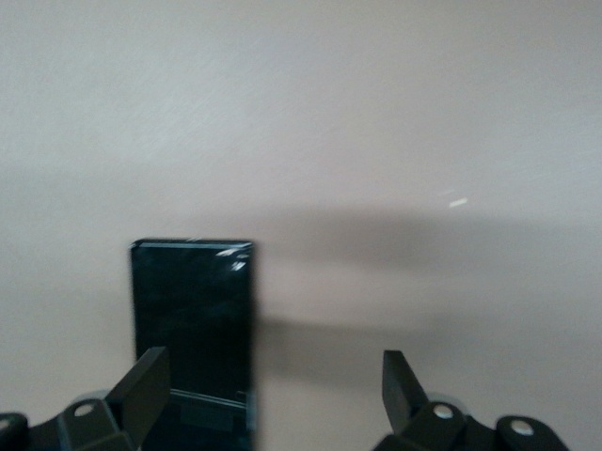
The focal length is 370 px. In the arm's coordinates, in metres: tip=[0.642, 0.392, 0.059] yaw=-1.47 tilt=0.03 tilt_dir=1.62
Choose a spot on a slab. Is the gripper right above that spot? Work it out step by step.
Slab: pixel (193, 330)
Spot straight below the gripper: (287, 311)
Error right in the image ≈ -0.060 m
Error up in the image ≈ -0.012 m
Image right, in the arm's axes = (cos(yaw), sin(yaw)) = (cos(-1.47), sin(-1.47)) = (0.101, -0.995)
Image up, in the arm's axes = (-sin(yaw), cos(yaw)) = (0.995, 0.101)
Move = error right * image right + error up * image up = -0.060 * (0.101, -0.995) + (-0.012) * (0.995, 0.101) = (-0.018, 0.058) m
Target = tip + move = (0.642, 0.392) + (-0.018, 0.058) = (0.624, 0.450) m
Distance to move = sqrt((-0.018)^2 + 0.058^2) = 0.061 m
Lined up (within 0.02 m)? 0.061 >= 0.02, so no
